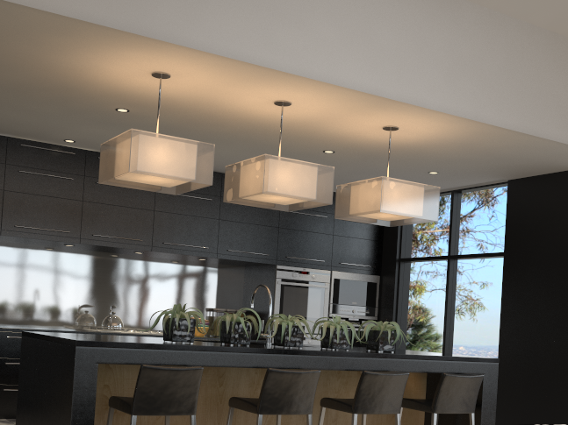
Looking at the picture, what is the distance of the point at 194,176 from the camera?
15.5 ft

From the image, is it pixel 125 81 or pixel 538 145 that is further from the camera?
pixel 538 145

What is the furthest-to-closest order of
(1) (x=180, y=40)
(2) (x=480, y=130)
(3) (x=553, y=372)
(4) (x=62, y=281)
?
(4) (x=62, y=281) > (3) (x=553, y=372) > (2) (x=480, y=130) > (1) (x=180, y=40)

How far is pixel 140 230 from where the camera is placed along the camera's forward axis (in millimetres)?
7483

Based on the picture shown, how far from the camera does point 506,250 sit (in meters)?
7.49

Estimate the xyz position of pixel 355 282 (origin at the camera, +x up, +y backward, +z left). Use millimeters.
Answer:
(-800, -8810, -807)

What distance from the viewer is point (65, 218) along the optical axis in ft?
23.3

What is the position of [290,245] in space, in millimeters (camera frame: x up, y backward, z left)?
(-363, -8383, -65)

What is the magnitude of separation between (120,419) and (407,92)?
283 cm

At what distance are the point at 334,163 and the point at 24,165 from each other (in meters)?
2.81

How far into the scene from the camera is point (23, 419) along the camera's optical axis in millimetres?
4695

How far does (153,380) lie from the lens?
404 centimetres

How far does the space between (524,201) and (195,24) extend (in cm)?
411

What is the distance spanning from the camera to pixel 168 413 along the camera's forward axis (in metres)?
4.11

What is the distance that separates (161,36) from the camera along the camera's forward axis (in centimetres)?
439

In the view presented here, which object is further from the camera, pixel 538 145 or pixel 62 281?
pixel 62 281

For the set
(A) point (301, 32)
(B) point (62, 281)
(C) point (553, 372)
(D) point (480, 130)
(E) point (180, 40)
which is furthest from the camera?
(B) point (62, 281)

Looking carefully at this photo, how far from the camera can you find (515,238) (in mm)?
7419

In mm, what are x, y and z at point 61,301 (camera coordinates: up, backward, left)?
(-897, -7693, 2240)

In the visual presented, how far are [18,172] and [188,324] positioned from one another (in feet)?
10.6

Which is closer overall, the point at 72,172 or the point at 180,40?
the point at 180,40

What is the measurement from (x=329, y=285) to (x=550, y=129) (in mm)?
3302

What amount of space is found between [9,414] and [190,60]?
151 inches
